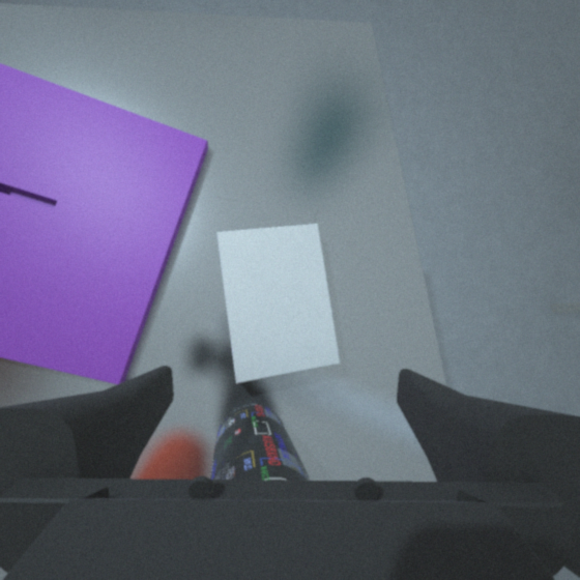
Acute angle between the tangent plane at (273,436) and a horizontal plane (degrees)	90
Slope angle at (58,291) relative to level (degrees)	0
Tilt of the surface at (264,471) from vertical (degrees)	0
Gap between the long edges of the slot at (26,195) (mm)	7
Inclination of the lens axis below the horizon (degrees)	77
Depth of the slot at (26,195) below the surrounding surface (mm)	8
